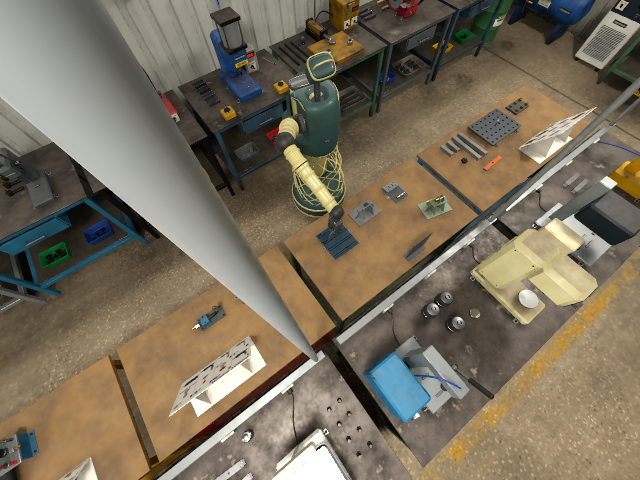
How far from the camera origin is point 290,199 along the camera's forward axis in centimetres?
304.9

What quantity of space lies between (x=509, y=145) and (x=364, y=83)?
2028 mm

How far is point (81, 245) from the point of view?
8.586 ft

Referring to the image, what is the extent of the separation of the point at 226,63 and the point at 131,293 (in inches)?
88.81

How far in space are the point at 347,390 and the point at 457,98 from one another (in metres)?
3.83

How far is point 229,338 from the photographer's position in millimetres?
1619

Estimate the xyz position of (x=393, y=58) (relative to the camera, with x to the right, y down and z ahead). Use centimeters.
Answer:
(98.0, -242.1, 371.2)

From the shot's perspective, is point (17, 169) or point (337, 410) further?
point (17, 169)

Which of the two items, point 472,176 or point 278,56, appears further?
point 278,56

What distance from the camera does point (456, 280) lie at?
5.700ft

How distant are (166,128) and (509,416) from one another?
2.92 m

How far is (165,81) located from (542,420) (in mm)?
4241

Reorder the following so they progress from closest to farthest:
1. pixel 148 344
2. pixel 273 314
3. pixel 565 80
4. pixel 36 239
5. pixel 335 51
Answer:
pixel 273 314
pixel 148 344
pixel 36 239
pixel 335 51
pixel 565 80

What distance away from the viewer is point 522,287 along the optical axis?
1.66m

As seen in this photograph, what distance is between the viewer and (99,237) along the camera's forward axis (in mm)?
2571

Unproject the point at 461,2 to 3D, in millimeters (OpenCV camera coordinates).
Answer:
(1572, -2639, 3092)

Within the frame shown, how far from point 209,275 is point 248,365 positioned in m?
1.37

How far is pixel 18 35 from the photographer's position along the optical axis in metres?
0.05

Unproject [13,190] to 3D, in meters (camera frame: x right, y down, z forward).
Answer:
(-2.306, -0.372, 2.094)

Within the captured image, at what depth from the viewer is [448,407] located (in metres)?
1.45

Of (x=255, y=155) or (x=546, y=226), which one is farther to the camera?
(x=255, y=155)

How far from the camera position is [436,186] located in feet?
6.71

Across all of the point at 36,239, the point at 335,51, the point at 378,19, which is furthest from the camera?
the point at 378,19
